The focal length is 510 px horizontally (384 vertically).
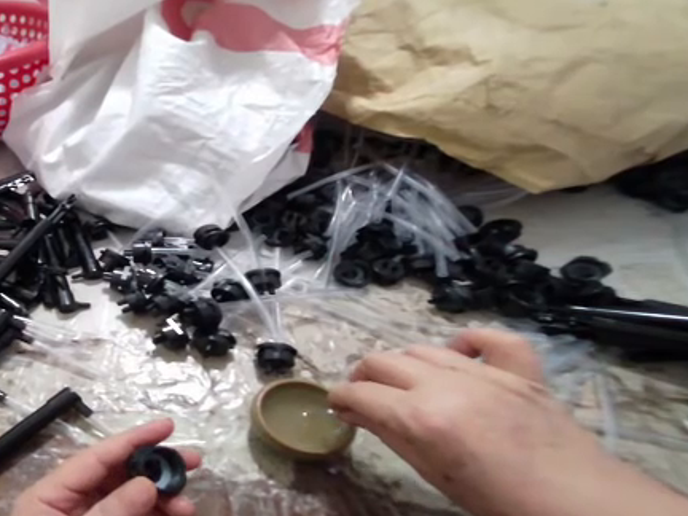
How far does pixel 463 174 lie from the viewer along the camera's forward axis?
58.9 cm

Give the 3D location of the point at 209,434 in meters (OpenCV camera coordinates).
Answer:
(-0.079, 0.149, 0.324)

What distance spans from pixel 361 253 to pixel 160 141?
21.3cm

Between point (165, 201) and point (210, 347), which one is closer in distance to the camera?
point (210, 347)

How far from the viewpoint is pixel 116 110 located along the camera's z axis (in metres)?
0.423

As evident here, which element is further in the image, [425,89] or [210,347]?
[425,89]

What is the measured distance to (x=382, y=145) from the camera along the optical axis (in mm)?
619

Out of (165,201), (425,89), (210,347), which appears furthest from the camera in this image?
(425,89)

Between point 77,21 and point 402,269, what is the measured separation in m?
0.419

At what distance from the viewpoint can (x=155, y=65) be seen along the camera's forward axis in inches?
16.02

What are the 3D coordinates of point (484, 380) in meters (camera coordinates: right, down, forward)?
(0.056, 0.072, 0.278)

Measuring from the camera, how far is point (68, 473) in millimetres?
227

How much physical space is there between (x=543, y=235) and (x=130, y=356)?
406mm

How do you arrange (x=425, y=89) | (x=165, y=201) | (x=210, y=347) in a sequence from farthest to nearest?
(x=425, y=89)
(x=165, y=201)
(x=210, y=347)

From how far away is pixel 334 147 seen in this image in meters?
0.636

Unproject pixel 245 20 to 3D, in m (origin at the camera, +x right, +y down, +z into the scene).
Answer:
(-0.084, -0.298, 0.482)

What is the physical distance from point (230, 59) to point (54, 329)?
1.178ft

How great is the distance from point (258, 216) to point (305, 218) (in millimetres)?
44

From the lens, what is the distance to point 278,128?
1.523ft

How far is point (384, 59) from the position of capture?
58.0 centimetres

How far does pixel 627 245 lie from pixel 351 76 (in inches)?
12.83

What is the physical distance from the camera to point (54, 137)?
448mm
